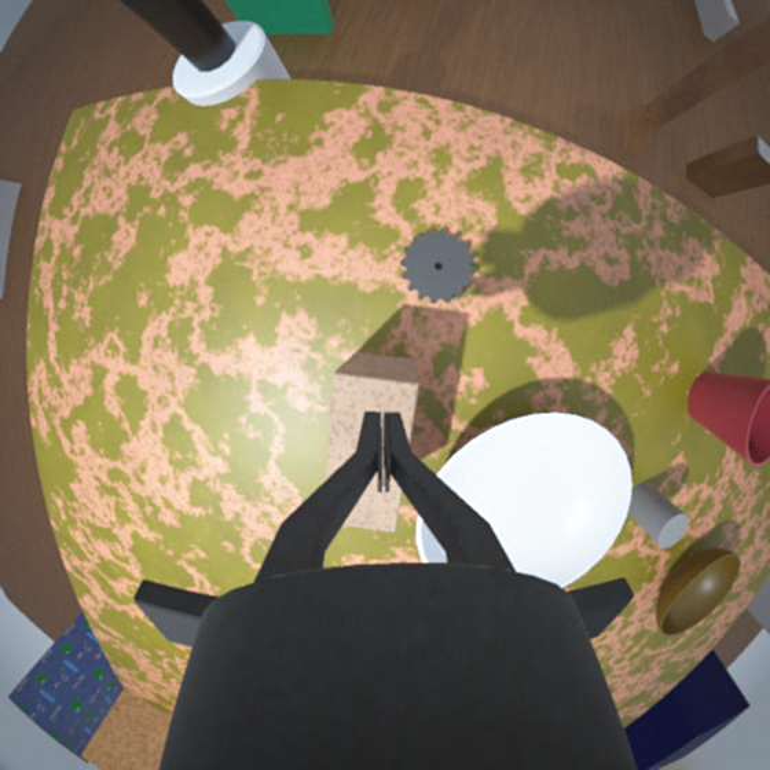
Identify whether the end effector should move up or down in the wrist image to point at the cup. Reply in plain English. Down, toward the cup.
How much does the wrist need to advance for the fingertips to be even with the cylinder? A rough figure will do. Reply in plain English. 4 cm or so.
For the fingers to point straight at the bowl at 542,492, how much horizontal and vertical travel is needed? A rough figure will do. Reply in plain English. 13 cm right and 12 cm down, then it's aligned.
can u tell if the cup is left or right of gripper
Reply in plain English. I'd say right.
